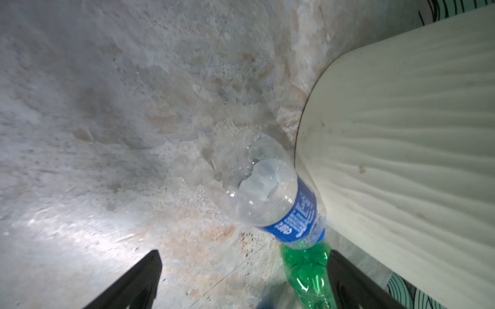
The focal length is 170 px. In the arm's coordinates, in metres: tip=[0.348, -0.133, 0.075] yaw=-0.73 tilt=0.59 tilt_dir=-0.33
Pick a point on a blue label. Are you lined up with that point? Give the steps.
Blue label: at (291, 229)
Where the gripper would land: (200, 204)
Gap right in the picture ≈ 0.051 m
Gap up in the picture ≈ -0.008 m
Picture right, in the arm's axes = (cos(yaw), sin(yaw)) = (cos(-0.73), sin(-0.73)) = (0.745, -0.667)
Picture up, in the arm's axes = (-sin(yaw), cos(yaw)) = (0.667, 0.745)
Move = gap right × picture right + gap up × picture up = 0.051 × (0.745, -0.667) + (-0.008) × (0.667, 0.745) = (0.033, -0.040) m
Goal = tip + move = (0.348, -0.133) + (0.033, -0.040) = (0.381, -0.173) m
Length of the move = √(0.033² + (-0.040)²) = 0.052 m
Lined up (within 0.02 m)? 0.052 ≥ 0.02, so no
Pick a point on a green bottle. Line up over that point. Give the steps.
Green bottle: at (305, 263)
Where the gripper would land: (200, 204)
Gap right in the picture ≈ 0.102 m
Gap up in the picture ≈ -0.078 m
Picture right, in the arm's axes = (cos(yaw), sin(yaw)) = (cos(-0.73), sin(-0.73)) = (0.745, -0.667)
Picture up, in the arm's axes = (-sin(yaw), cos(yaw)) = (0.667, 0.745)
Move = gap right × picture right + gap up × picture up = 0.102 × (0.745, -0.667) + (-0.078) × (0.667, 0.745) = (0.024, -0.126) m
Goal = tip + move = (0.348, -0.133) + (0.024, -0.126) = (0.372, -0.259) m
Length of the move = √(0.024² + (-0.126)²) = 0.128 m
Lined up already (within 0.02 m)? 0.128 ≥ 0.02, so no
